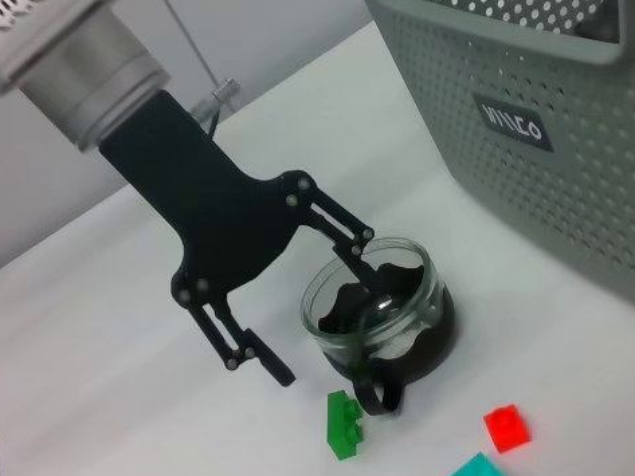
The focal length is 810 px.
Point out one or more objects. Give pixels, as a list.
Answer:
- glass cup (381, 319)

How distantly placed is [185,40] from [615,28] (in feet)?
1.42

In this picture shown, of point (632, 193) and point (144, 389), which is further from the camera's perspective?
point (144, 389)

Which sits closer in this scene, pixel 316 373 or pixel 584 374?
pixel 584 374

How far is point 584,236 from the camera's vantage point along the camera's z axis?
15.27 inches

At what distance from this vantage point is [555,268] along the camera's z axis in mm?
446

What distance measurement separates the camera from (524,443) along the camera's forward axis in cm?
37.1

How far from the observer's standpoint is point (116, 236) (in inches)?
29.23

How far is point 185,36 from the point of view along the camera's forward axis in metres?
0.80

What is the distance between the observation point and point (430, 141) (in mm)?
611

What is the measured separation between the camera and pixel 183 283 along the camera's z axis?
40.6cm

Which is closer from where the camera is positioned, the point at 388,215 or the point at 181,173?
the point at 181,173

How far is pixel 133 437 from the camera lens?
512 millimetres

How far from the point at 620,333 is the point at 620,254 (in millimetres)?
47

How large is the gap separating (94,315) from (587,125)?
44.9 centimetres

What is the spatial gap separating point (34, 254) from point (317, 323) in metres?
0.44

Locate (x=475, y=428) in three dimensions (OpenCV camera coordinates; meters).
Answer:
(0.076, 0.091, 0.391)

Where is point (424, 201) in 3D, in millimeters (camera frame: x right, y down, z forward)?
(74, -25, 554)
